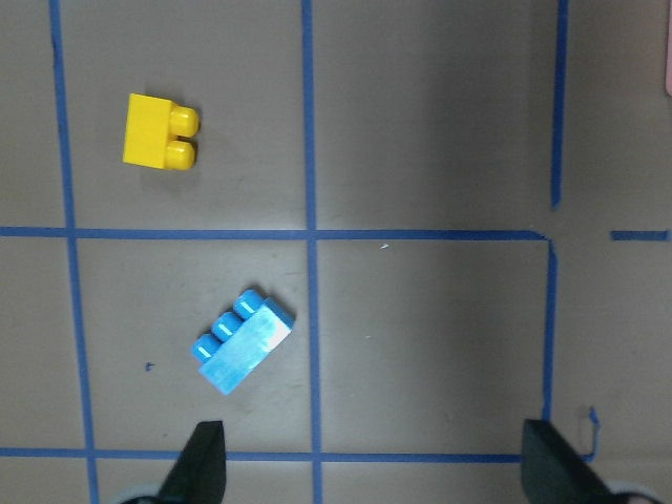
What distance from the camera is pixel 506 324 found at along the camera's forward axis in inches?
19.58

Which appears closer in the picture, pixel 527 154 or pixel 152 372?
pixel 527 154

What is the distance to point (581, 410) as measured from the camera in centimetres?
50.9

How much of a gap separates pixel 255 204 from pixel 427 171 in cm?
17.3

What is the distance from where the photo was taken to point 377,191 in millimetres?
481

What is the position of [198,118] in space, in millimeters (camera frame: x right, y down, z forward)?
(-136, -132, 473)

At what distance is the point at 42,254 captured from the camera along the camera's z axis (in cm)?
49.2

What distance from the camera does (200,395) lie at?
0.511 m

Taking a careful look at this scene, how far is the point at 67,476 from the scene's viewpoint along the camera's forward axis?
1.719ft

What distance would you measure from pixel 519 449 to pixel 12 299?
550 millimetres

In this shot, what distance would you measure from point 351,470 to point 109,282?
32.0 cm

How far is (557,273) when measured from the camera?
49.0 centimetres

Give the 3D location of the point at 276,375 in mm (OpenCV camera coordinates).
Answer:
(-65, 127, 508)

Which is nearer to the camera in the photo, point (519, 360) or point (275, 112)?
point (275, 112)

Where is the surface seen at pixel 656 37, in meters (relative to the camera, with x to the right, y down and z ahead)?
(0.301, -0.206, 0.458)

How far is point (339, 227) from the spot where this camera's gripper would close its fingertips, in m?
0.337

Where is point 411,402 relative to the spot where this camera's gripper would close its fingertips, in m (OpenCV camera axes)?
(0.063, 0.098, 0.349)

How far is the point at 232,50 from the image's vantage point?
465 mm

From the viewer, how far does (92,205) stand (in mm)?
485

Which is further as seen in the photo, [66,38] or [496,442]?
[496,442]

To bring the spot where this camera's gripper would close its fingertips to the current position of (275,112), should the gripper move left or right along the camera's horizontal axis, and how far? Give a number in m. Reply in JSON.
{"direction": "left", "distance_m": 0.074}

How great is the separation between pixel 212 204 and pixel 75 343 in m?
0.207

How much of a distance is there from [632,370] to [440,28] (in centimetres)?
39.5

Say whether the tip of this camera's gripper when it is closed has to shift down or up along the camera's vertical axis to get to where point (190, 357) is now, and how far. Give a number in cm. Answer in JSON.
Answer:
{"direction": "down", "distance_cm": 5.0}

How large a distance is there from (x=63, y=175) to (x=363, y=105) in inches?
11.99
